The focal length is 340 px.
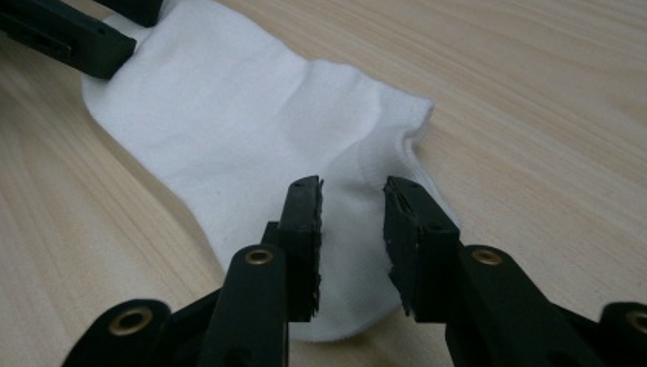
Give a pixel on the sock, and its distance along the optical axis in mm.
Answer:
(251, 114), 133 mm

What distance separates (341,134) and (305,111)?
0.02 metres

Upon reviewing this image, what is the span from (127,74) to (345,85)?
0.336ft

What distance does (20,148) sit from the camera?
14.5 centimetres

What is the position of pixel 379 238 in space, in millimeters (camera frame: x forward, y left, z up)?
(96, -16, -16)

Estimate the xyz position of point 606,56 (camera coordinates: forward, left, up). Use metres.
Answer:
(0.148, -0.126, 0.057)

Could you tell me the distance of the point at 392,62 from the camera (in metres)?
0.15

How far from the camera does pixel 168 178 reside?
4.97 inches

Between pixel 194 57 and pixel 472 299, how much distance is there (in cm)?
15.2

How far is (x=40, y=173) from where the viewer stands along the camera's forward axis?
0.14 metres

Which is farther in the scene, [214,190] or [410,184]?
[214,190]

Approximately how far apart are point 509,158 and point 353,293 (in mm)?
84

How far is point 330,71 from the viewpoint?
0.439 ft

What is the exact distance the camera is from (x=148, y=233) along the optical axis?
12.3cm

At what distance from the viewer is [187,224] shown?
12.0 centimetres

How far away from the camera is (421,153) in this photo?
13.2 cm

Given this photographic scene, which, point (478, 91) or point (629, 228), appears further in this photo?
point (478, 91)

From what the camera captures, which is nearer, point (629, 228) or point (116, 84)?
point (629, 228)
